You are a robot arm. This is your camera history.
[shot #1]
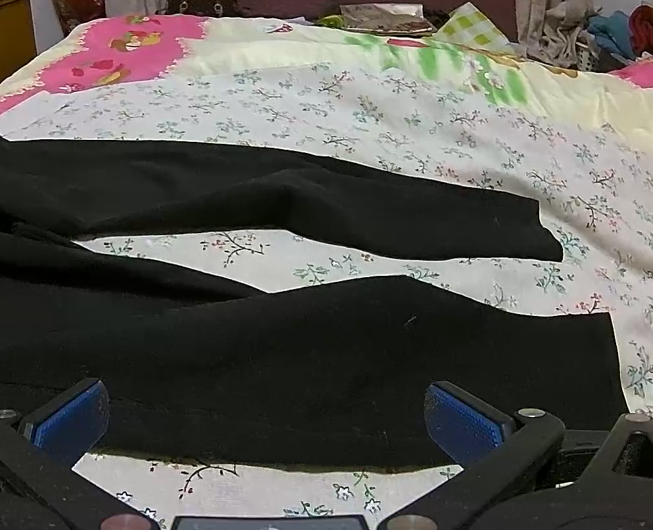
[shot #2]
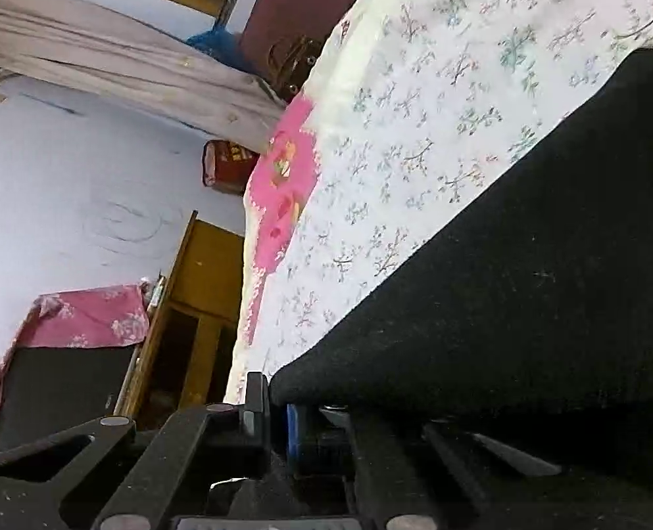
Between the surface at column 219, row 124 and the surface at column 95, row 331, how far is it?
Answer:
1.240 m
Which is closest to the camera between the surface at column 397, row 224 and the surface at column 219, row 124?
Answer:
The surface at column 397, row 224
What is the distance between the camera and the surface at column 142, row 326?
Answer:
1.606 m
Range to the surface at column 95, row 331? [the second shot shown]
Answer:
1.552 m
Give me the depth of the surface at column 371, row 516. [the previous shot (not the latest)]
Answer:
0.245 m
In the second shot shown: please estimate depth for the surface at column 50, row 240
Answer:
1.847 m
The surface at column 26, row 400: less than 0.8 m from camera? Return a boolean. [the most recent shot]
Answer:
False
